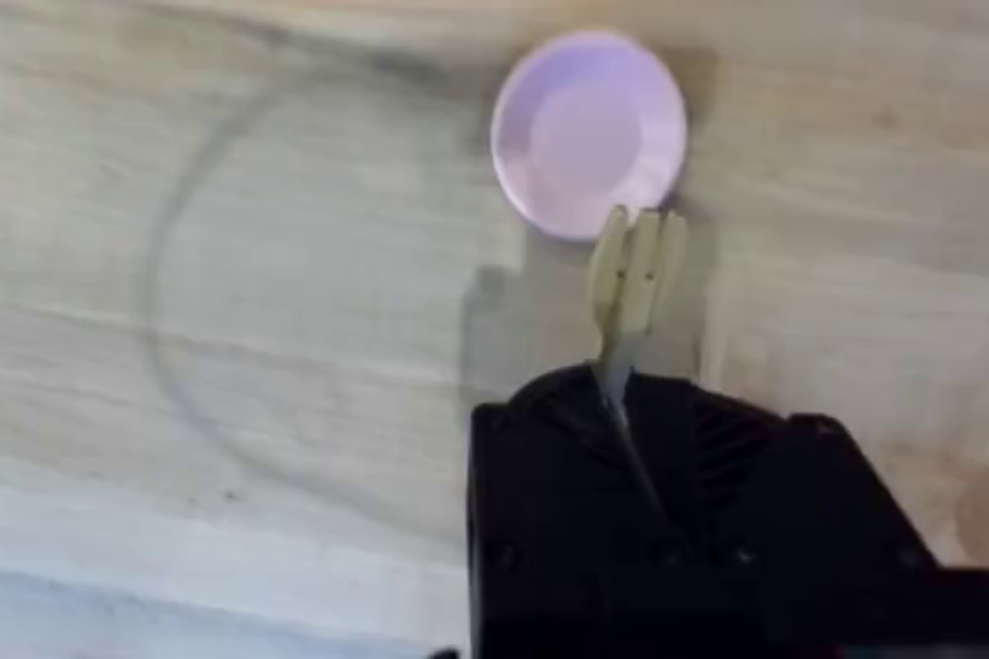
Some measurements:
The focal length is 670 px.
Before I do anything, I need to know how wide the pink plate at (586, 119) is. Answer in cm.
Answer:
8.0 cm
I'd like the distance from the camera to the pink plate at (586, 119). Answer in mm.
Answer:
278 mm
